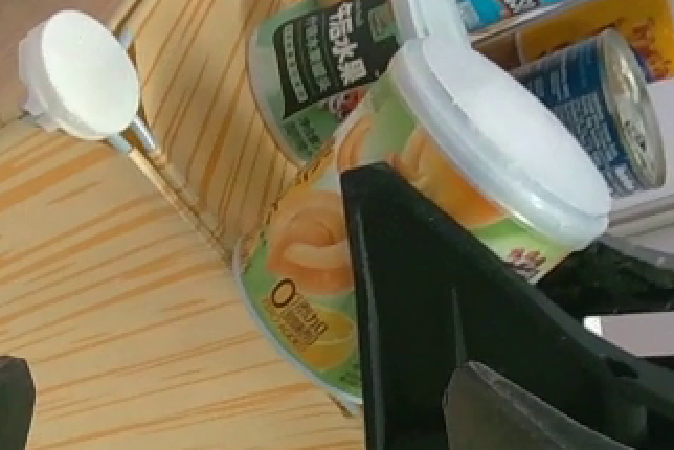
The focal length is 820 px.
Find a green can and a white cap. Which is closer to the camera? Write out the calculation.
Green can: pixel (317, 55), depth ≈ 29.6 cm
White cap: pixel (80, 72), depth ≈ 21.9 cm
Compare the depths: 21.9 < 29.6
Answer: white cap
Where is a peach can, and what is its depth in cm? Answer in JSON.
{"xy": [446, 118], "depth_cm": 20.0}
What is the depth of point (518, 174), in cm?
19.9
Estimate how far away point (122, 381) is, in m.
0.328
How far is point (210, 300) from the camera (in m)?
0.276
